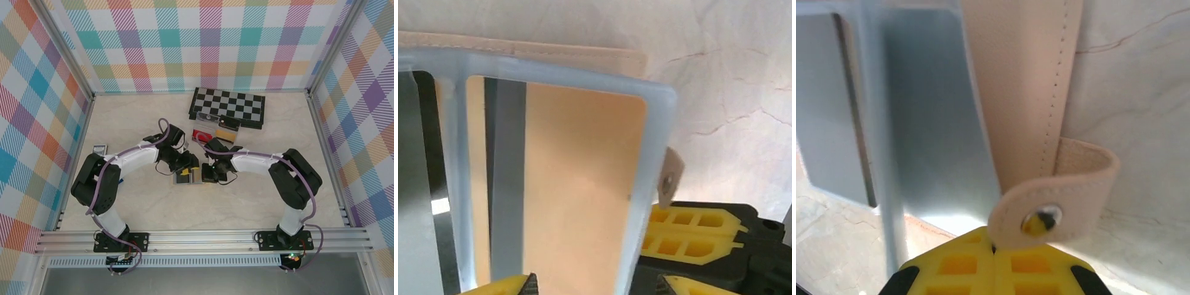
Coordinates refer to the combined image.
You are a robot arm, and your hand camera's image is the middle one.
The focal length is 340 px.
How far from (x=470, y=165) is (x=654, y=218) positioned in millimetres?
83

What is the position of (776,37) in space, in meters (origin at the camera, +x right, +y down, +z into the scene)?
(0.107, -0.065, 0.203)

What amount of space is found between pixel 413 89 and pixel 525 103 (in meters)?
0.031

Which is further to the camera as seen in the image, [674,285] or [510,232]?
[510,232]

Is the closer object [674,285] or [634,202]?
[674,285]

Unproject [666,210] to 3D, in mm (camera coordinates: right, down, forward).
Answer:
(32, 29, 154)

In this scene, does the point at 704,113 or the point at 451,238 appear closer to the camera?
the point at 451,238

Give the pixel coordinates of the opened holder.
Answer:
(656, 120)

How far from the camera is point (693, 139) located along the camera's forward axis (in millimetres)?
195

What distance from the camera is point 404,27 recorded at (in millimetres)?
93

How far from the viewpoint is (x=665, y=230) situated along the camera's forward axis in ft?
0.456

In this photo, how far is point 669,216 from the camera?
0.148 m

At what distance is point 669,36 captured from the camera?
0.152m

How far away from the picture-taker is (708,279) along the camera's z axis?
0.109m

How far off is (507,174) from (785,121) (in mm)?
230

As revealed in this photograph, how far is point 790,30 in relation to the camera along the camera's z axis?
209 millimetres

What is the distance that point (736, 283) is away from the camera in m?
0.106

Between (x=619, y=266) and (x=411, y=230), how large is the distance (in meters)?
0.070
